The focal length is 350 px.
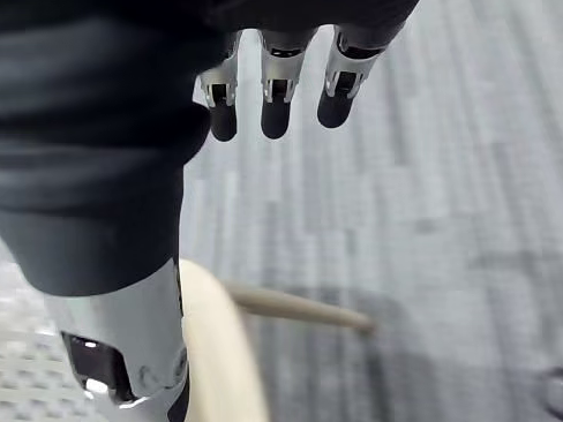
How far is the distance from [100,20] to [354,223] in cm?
67.9

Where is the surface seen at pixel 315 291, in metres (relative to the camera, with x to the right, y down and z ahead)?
(0.062, 0.153, 0.678)

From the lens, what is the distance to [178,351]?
7.6cm

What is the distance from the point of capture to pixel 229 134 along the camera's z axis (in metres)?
0.159

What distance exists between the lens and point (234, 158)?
87.1cm

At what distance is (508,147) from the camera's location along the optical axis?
642 mm

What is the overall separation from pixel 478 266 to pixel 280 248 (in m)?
0.341

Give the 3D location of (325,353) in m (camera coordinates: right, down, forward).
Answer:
(0.076, 0.252, 0.633)

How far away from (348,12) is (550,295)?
62.5 centimetres

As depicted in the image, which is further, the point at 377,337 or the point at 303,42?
the point at 377,337

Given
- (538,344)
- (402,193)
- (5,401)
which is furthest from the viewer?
(402,193)

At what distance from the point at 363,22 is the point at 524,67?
0.764m

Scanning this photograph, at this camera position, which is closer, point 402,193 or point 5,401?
point 5,401

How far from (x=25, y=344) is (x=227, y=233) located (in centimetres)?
62.3

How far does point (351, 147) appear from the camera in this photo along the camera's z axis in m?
0.757

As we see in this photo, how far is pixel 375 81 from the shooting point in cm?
78.9

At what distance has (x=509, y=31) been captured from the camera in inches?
28.16

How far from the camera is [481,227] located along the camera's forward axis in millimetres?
612

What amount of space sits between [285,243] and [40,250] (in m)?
0.692

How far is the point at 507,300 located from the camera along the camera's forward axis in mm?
565

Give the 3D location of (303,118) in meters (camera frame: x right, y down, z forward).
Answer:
(0.050, -0.218, 0.831)

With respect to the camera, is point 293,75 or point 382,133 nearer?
point 293,75

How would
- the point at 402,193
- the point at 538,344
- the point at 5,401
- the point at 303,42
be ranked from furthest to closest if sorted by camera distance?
the point at 402,193 → the point at 538,344 → the point at 5,401 → the point at 303,42
